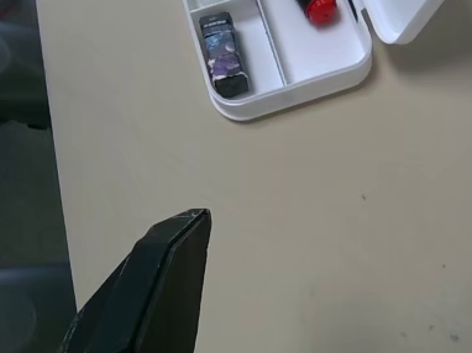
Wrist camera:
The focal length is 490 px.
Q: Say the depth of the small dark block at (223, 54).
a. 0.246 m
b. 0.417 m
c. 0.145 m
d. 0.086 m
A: a.
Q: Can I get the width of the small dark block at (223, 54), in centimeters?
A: 1.8 cm.
